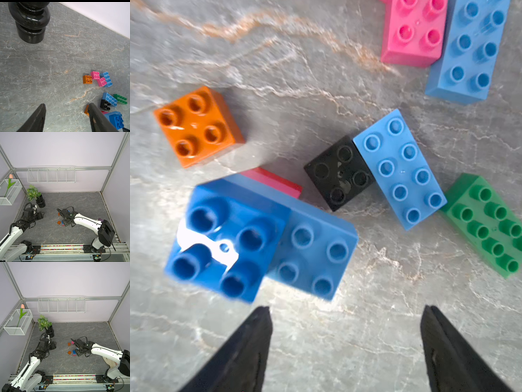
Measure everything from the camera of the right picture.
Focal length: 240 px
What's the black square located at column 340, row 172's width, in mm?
roughly 32 mm

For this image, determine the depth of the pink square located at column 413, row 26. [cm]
roughly 13.4 cm

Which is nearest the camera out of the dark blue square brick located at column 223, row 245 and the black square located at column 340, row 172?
the dark blue square brick

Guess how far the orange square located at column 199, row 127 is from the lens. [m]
roughly 0.129 m

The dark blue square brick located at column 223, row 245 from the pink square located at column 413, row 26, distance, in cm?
roughly 14.1 cm

